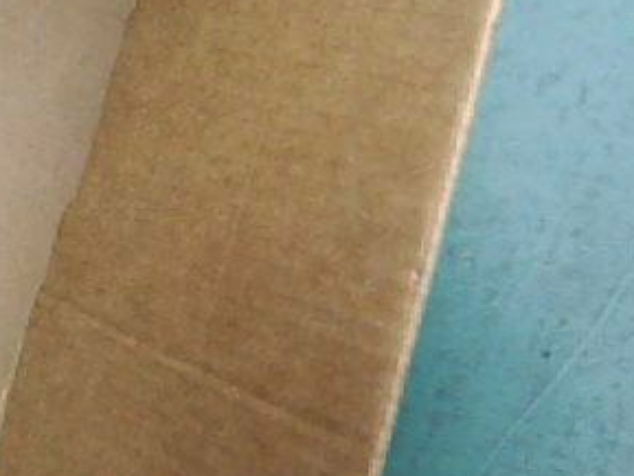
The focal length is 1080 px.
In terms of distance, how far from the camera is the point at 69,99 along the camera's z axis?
0.301m

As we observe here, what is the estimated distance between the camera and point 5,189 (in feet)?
0.981

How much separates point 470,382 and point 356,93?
0.384ft

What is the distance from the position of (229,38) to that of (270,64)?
0.058 ft

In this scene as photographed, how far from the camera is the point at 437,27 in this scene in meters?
0.188

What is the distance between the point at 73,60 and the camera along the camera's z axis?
302 millimetres

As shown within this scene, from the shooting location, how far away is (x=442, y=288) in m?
0.291

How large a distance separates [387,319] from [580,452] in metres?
0.128

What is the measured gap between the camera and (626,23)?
295 mm

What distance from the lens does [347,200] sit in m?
0.191

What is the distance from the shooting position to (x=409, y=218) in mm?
181

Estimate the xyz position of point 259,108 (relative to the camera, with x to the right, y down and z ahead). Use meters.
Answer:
(-0.011, -0.026, 0.215)

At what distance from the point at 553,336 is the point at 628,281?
25 millimetres

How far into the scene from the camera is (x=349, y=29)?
20.2 centimetres

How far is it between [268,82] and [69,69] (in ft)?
0.349

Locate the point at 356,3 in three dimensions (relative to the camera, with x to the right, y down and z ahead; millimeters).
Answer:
(8, -45, 203)

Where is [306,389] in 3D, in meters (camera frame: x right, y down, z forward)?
(-0.002, 0.026, 0.187)
